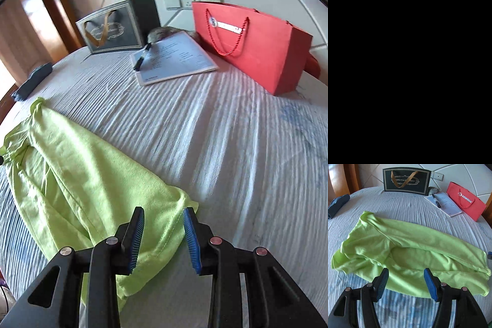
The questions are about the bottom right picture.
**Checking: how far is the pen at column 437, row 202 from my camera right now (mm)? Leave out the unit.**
346

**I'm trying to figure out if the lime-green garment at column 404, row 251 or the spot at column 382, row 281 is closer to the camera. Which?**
spot at column 382, row 281

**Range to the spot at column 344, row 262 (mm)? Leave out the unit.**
152

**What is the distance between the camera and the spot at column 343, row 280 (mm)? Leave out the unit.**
146

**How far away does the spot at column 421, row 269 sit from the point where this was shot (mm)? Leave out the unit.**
183

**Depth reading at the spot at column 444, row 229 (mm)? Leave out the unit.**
270

